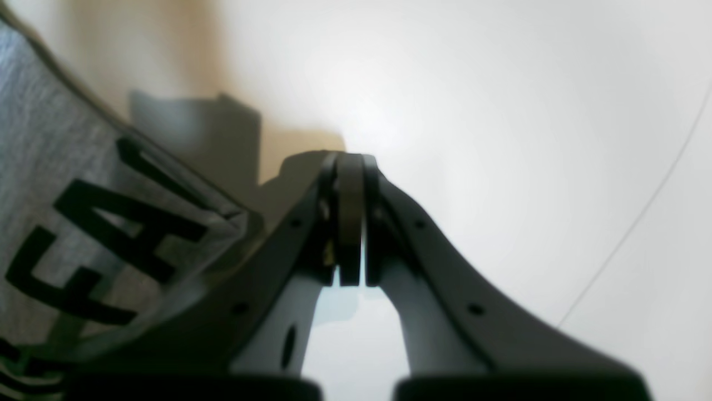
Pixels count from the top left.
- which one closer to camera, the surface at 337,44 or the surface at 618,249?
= surface at 337,44
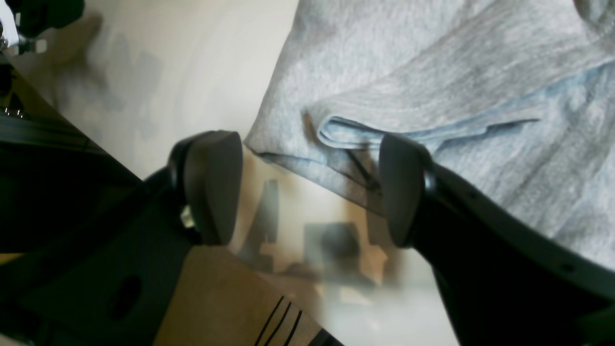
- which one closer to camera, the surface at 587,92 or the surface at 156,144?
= surface at 587,92
